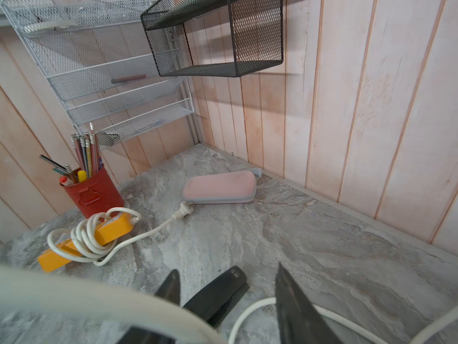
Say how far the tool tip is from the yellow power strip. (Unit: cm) The fingertips are 36.2 centimeters from the yellow power strip.
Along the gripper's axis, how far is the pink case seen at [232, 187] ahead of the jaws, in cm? Close to 31.2 centimeters.
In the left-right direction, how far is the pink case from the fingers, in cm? Approximately 0.2 centimeters to the right.
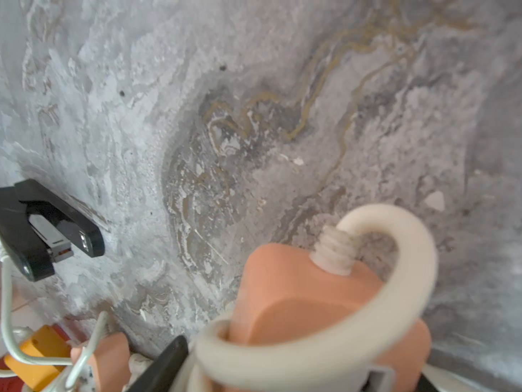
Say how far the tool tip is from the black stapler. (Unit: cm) The fingertips are 21.1 centimeters from the black stapler.
